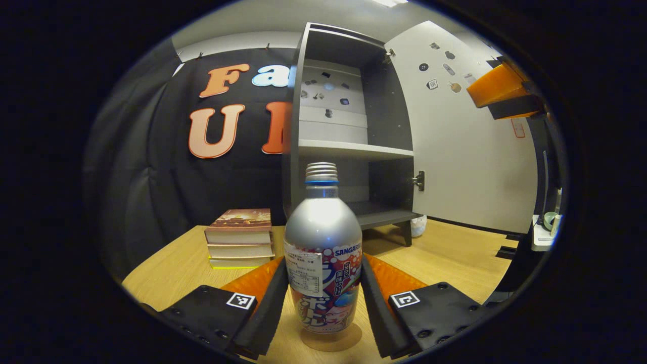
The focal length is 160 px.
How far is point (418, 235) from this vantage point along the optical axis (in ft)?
1.648

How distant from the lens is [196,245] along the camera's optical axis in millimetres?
398

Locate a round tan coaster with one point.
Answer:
(329, 344)

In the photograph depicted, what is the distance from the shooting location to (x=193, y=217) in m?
0.630

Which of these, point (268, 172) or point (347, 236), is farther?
point (268, 172)

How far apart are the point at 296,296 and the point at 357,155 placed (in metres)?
0.447

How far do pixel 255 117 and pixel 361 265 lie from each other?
0.807 meters

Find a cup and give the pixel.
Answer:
[548, 225]

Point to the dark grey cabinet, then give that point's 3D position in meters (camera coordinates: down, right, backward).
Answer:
(354, 149), at (-0.087, 0.070, -0.346)

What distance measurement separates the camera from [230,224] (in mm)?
362

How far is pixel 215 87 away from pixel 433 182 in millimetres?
1129

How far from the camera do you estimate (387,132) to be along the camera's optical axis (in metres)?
0.542

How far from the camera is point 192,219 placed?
0.629 meters

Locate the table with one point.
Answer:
[172, 268]

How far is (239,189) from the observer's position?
0.680 meters

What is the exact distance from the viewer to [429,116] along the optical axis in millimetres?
339

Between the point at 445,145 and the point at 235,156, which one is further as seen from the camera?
the point at 235,156

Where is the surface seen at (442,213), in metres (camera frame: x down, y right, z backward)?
(0.083, 0.303, -0.320)

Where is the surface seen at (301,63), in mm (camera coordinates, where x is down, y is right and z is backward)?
(-336, -53, -289)

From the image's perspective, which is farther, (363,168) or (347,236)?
(363,168)

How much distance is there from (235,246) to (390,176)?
53.7cm

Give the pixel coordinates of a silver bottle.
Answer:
(323, 242)
